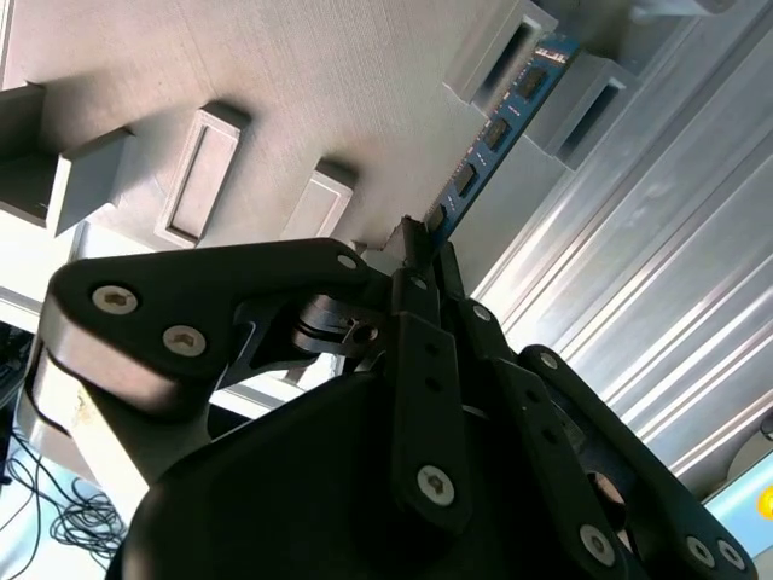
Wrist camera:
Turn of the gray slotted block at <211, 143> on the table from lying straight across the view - 60 deg
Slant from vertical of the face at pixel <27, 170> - 4 deg
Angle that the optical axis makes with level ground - 58 deg
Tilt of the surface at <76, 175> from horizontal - 86 deg
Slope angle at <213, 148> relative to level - 4 deg
